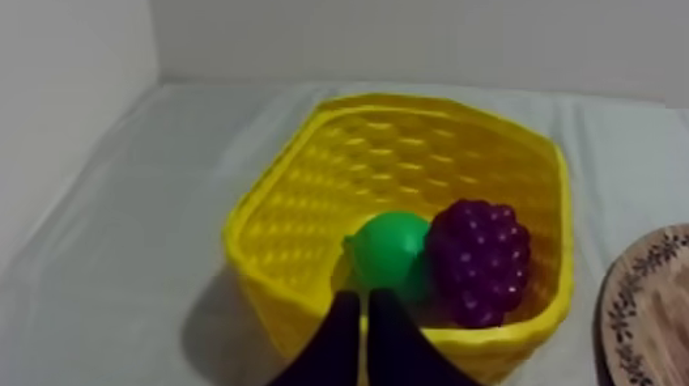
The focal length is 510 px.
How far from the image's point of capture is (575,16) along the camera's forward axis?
1.850 ft

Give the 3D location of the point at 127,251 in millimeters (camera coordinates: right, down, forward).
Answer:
(-193, 52, 420)

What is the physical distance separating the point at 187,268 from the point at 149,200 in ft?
0.38

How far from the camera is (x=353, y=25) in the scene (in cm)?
62.4

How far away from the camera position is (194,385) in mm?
311

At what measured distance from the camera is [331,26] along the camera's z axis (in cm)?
62.8

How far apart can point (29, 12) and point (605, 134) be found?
25.25 inches

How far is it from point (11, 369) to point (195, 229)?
0.21 m

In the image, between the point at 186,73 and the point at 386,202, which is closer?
the point at 386,202

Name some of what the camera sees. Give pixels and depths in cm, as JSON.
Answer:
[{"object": "yellow basket", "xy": [269, 183], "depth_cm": 32.1}]

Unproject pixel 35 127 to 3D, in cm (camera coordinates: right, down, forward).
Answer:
(-31.2, -6.6, 44.0)

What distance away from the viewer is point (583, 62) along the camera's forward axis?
1.950 ft

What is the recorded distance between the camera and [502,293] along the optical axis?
28.5 centimetres

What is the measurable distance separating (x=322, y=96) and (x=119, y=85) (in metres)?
0.26

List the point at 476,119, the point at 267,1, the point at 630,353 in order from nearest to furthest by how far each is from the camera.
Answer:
the point at 630,353 < the point at 476,119 < the point at 267,1

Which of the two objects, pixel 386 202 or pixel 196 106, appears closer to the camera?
pixel 386 202

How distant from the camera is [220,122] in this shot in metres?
0.60

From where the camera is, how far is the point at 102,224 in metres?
0.45
